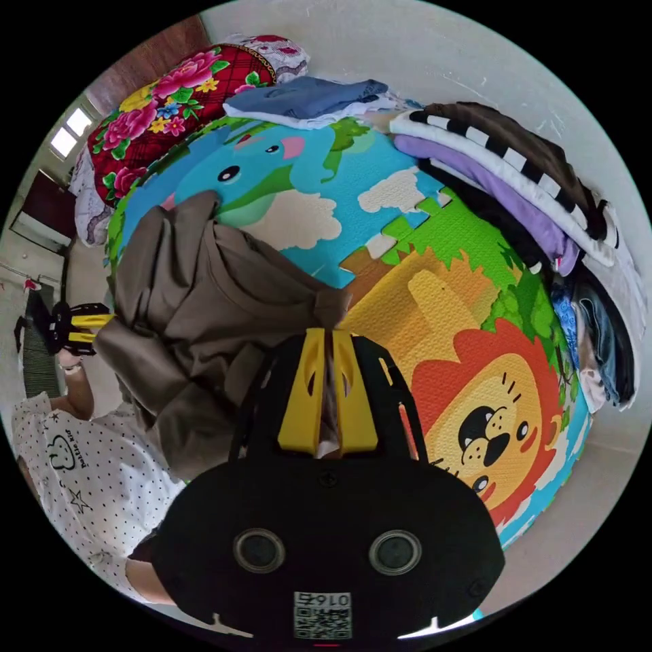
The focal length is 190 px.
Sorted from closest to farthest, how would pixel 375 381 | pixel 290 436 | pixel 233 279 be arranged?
pixel 290 436 < pixel 375 381 < pixel 233 279

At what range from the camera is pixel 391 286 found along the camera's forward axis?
0.680 feet

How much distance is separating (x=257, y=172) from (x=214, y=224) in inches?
5.10

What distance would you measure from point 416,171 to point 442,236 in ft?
0.464

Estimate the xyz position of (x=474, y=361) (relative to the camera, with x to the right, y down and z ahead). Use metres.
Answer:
(0.176, 0.036, 0.189)

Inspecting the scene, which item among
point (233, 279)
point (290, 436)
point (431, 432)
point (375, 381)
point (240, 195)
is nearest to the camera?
point (290, 436)

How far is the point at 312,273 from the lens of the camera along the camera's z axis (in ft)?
0.705

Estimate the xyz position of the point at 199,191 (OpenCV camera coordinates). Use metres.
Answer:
(-0.238, -0.260, 0.250)

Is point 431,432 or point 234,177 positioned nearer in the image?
point 431,432

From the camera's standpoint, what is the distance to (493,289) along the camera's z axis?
0.200m

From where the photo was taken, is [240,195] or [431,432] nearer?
[431,432]

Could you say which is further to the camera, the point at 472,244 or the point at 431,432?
the point at 472,244

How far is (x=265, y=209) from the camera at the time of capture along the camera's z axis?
0.233 metres

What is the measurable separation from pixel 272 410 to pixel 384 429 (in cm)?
4.3

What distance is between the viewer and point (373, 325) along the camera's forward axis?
202mm

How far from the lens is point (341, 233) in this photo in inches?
8.72

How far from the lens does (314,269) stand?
0.216 m

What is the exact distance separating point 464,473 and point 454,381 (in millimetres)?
130

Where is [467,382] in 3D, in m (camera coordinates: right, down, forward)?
(0.165, 0.060, 0.186)

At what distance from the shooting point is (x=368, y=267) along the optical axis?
0.212 meters

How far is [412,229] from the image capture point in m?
0.218

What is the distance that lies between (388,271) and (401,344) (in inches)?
3.38

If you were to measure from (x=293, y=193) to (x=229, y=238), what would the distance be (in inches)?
4.44
